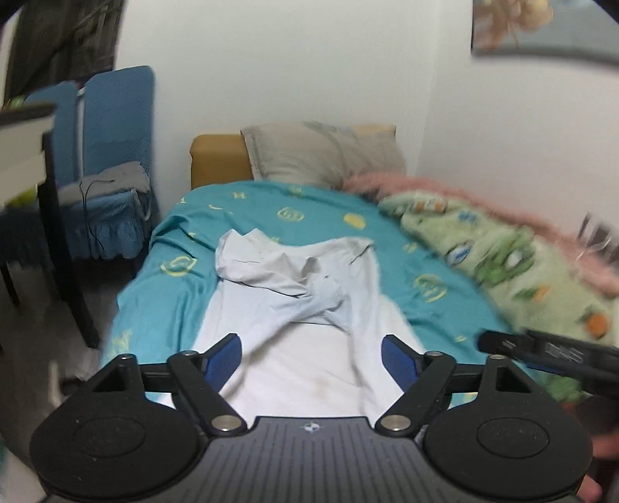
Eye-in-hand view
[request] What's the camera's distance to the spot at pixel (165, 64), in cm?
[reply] ~90.3 cm.
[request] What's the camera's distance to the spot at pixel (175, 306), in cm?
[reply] ~40.9 cm.
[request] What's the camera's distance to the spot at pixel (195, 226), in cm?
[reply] ~61.5 cm.
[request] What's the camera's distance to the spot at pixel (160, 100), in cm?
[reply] ~98.5 cm.
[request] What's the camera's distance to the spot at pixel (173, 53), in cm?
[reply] ~88.6 cm.
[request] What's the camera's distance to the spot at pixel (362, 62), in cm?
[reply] ~108.1 cm.
